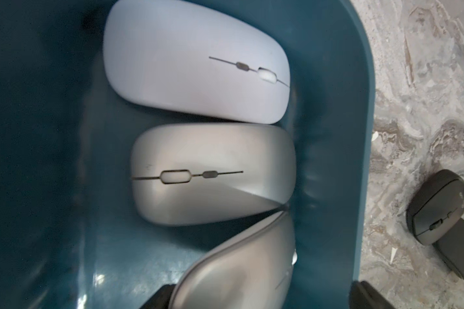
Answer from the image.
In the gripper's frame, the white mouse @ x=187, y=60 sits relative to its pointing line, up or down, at 83 millimetres up.
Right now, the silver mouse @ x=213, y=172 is 64 millimetres from the gripper tips.
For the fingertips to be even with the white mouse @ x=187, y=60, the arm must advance 67 millimetres.
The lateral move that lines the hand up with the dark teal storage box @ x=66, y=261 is 104 millimetres to the left.
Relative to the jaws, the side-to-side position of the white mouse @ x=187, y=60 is 42 millimetres to the left.
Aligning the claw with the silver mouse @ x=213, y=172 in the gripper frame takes 30 millimetres to the left and 28 millimetres up.
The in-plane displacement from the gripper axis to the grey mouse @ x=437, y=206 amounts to 195 millimetres to the right and 60 millimetres down.
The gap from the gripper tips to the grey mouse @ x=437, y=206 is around 247 millimetres.
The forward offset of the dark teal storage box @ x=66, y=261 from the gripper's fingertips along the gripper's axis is 18 millimetres.
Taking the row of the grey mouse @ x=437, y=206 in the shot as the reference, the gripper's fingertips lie below it.
